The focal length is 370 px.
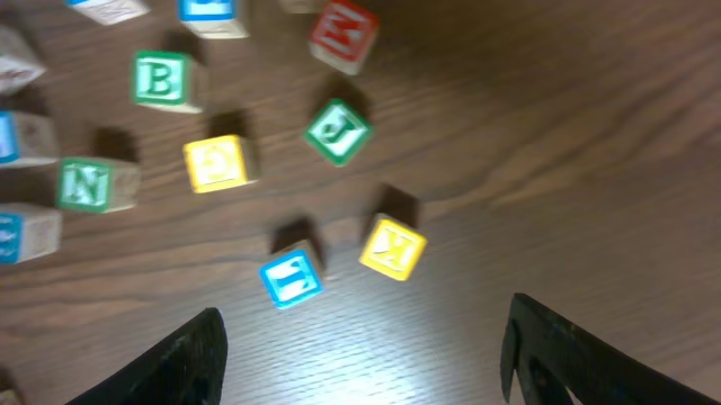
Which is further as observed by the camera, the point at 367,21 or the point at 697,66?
the point at 697,66

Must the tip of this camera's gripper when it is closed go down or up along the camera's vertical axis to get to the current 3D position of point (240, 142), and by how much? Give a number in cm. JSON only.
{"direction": "up", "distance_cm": 7.0}

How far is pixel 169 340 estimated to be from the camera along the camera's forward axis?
0.076 metres

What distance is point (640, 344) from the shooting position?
263 millimetres

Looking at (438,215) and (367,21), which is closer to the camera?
(367,21)

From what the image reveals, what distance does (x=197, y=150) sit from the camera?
215 mm

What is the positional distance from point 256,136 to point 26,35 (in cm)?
16.1

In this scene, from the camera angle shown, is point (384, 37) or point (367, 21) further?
point (384, 37)

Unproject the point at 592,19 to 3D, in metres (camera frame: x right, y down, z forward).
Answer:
(0.157, -0.121, 0.242)

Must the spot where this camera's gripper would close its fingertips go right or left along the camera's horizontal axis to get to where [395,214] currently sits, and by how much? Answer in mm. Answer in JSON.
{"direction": "right", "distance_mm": 27}

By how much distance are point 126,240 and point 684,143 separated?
0.391 meters

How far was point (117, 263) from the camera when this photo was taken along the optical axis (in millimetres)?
251

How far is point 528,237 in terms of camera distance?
0.255m

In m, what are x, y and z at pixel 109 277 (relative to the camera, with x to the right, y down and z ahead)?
(-0.172, 0.053, 0.252)

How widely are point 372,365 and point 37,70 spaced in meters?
0.298

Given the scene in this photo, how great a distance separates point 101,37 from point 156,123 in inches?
2.54

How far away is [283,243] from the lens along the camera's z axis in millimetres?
252

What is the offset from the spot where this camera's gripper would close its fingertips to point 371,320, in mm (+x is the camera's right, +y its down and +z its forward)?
(10, 50, 163)

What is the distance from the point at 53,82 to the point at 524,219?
330 millimetres

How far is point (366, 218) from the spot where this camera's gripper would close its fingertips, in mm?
158

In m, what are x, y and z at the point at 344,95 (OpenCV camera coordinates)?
(-0.009, -0.071, 0.244)

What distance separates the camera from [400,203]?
0.823 ft

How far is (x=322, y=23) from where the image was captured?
0.209 metres

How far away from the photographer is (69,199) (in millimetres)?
216

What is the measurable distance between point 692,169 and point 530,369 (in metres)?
0.264
